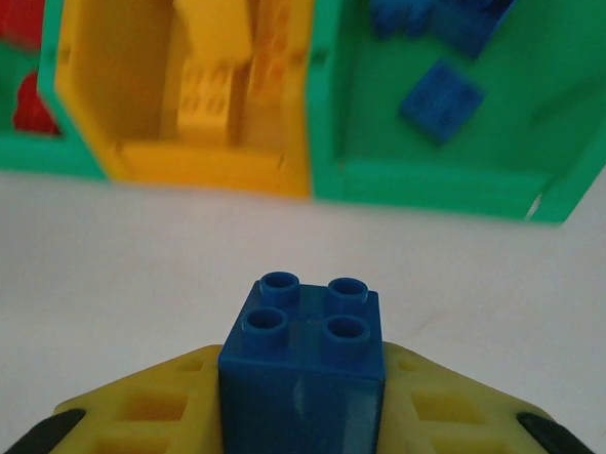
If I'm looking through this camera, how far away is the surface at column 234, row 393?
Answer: ~77 millimetres
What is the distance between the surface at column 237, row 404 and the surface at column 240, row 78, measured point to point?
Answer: ~203 millimetres
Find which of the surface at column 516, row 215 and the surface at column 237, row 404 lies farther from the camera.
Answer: the surface at column 516, row 215
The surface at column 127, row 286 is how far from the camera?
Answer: ~269 millimetres
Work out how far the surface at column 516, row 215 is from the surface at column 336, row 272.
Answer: ~101 millimetres
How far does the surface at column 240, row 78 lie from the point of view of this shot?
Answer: ~238 millimetres
